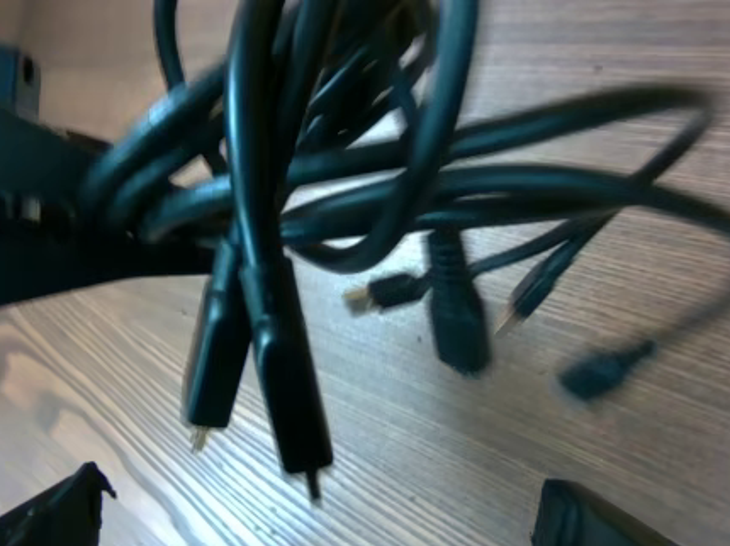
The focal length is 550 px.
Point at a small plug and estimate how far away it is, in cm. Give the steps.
Position in the image: (593, 378)
Opposite edges: (569, 392), (651, 341)
Apparent span = √((651 - 569)² + (392 - 341)²) = 97 px
Physical span ≈ 4.7 cm
Depth = focal length × physical span / apparent span = 550 × 4.7 / 97 = 26.6 cm
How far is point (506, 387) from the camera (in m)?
0.308
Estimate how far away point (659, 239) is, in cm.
27.5
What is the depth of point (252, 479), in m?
0.402
